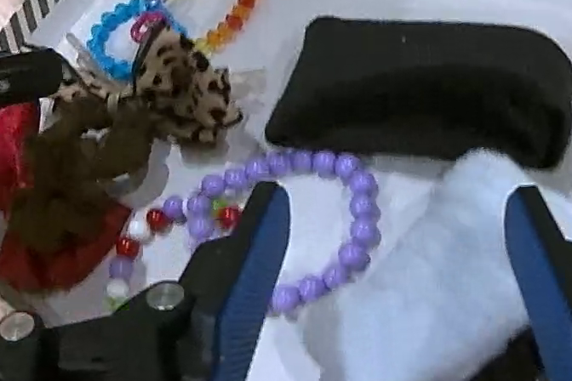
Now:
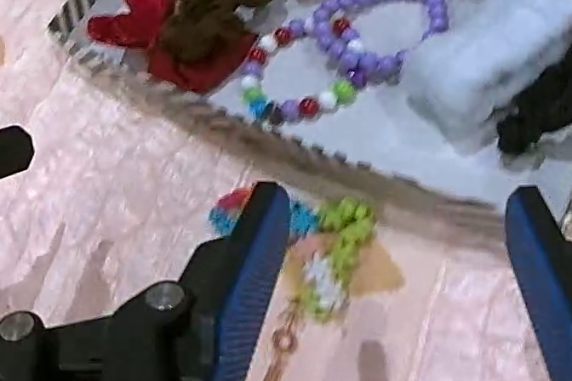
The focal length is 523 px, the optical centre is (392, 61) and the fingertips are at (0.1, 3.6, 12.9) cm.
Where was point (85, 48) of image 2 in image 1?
out of view
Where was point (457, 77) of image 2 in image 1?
[381, 376]
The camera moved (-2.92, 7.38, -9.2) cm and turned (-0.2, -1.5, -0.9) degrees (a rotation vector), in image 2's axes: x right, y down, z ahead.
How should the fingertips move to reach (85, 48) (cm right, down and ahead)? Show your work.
Match in image 1: out of view, so can't triangulate
Depth by eye: about 26.7 cm
Right of the camera: about -17.9 cm
Down from the camera: about -0.8 cm
Offset = (right, down, depth) - fingertips = (-17.9, -0.8, 26.7) - (0.1, 3.6, 12.9) = (-18.0, -4.4, 13.8) cm
Between the fingers? no
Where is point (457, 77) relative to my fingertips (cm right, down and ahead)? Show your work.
Match in image 1: (381, 376)
Lens distortion: too large to triangulate
Depth by eye: about 20.3 cm
Right of the camera = (x - centre x) * depth / focal length = (457 - 392) * 20.3 / 523 = 2.5 cm
Down from the camera = (y - centre y) * depth / focal length = (77 - 61) * 20.3 / 523 = 0.6 cm
Offset = (right, down, depth) - fingertips = (2.5, 0.6, 20.3) - (0.1, 3.6, 12.9) = (2.4, -3.0, 7.4) cm
Between the fingers? no
